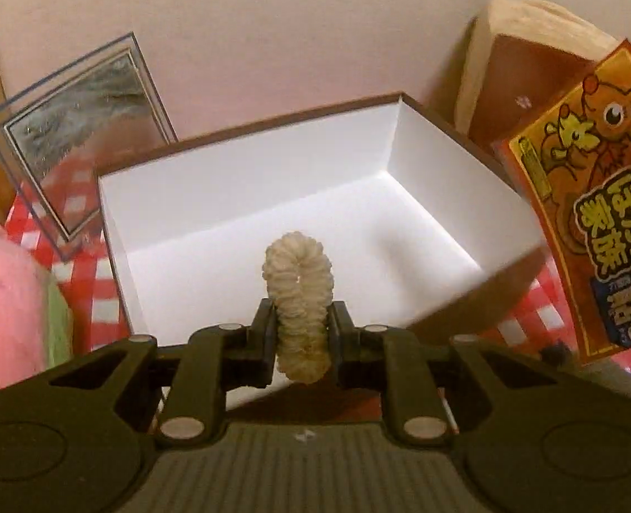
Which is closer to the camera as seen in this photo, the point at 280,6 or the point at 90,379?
the point at 90,379

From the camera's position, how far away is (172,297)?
0.382m

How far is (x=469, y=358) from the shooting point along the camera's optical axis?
85mm

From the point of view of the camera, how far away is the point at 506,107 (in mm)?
392

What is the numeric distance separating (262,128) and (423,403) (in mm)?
358

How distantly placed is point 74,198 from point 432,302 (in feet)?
1.264

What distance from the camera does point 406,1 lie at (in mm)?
474

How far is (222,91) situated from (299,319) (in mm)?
479

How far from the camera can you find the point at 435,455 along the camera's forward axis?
0.189 feet

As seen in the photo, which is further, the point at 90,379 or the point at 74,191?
the point at 74,191

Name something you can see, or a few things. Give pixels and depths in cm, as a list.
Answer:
- cream knitted scrunchie [298, 277]: 12.3 cm
- open white box [261, 205]: 45.5 cm

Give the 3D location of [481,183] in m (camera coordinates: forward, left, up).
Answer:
(0.390, -0.167, 0.070)

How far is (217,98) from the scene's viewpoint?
20.74 inches

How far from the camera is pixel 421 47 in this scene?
53.1 centimetres

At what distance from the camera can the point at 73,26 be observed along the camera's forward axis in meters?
0.391

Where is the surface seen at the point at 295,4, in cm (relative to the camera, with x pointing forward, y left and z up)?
(45.0, 2.4, 31.3)

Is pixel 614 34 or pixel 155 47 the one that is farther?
pixel 614 34

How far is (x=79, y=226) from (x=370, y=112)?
0.344m
